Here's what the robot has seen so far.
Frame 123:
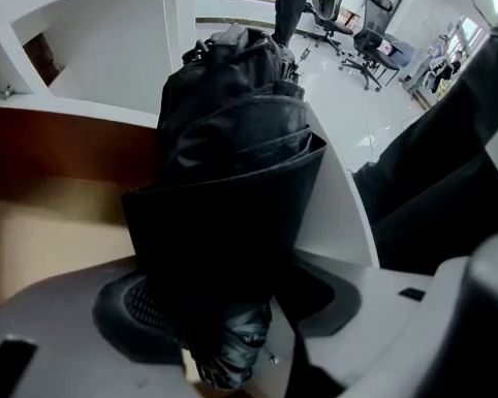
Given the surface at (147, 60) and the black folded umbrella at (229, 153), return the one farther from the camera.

The surface at (147, 60).

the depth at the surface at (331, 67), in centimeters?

Around 145.5 centimetres.

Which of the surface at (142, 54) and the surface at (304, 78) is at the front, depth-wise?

The surface at (142, 54).

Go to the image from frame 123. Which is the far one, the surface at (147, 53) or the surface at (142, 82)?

The surface at (142, 82).

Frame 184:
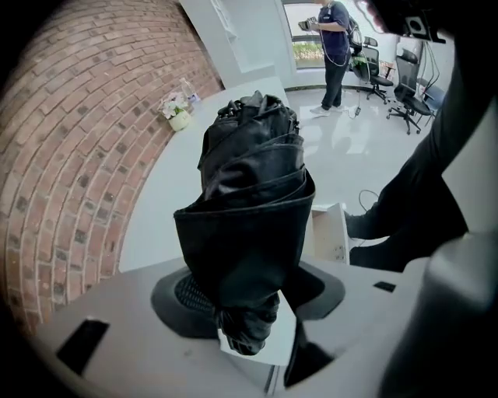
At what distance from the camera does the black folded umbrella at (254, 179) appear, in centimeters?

Around 6.3 centimetres.

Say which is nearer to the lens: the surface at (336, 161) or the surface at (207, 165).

The surface at (207, 165).

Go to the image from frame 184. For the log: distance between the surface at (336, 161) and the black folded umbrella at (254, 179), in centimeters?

Around 134.5 centimetres.

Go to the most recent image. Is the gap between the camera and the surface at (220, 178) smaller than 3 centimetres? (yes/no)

No.

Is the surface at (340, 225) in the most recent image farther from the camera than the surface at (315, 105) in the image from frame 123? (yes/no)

No.

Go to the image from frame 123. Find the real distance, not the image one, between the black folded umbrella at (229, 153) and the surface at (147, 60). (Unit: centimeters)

Around 62.9 centimetres.

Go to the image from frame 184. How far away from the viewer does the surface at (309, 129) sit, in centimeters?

Around 128.6 centimetres.

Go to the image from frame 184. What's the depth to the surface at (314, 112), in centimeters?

Around 141.1 centimetres.

